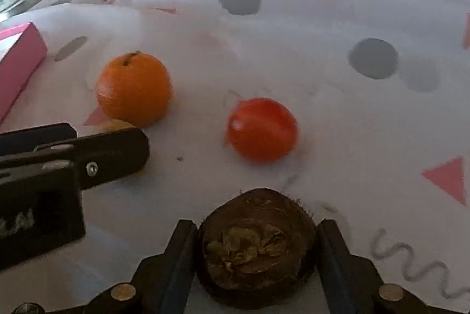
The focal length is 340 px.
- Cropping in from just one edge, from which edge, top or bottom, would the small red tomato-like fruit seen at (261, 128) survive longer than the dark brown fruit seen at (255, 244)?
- Bottom.
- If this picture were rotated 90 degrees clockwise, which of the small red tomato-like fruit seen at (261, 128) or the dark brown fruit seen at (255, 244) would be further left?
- The dark brown fruit.
